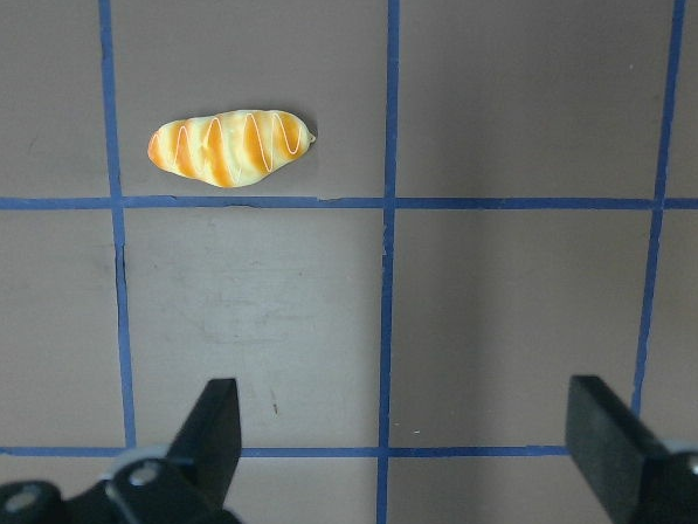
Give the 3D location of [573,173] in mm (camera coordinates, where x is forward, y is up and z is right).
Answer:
(475, 78, 197)

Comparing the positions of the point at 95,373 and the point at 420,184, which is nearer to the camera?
the point at 420,184

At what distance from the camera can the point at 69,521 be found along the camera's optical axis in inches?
3.79

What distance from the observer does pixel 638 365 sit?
0.506m

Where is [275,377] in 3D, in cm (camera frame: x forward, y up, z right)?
(51.3, -10.7, -6.8)

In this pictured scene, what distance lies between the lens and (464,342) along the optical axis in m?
0.504

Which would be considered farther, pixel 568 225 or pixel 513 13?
pixel 568 225

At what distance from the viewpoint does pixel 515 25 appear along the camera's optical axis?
1.489 ft

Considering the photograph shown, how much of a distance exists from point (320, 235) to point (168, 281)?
143 millimetres

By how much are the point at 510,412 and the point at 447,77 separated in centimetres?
31.2

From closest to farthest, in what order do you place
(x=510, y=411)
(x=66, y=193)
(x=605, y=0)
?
1. (x=605, y=0)
2. (x=66, y=193)
3. (x=510, y=411)

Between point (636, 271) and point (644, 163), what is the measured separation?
9.8cm

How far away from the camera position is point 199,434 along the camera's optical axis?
115mm

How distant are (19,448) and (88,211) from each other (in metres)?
0.241

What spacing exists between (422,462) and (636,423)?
17.32 inches

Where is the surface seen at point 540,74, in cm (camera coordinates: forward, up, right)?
(46.1, 16.0, 16.4)

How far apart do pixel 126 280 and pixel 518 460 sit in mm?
404

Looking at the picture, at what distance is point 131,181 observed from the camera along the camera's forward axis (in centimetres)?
48.1

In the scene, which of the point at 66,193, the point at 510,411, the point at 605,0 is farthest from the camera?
the point at 510,411

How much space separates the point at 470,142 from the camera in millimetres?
472

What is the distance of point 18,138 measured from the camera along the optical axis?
0.476 metres

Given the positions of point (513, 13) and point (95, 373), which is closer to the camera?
point (513, 13)

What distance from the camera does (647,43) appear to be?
455mm
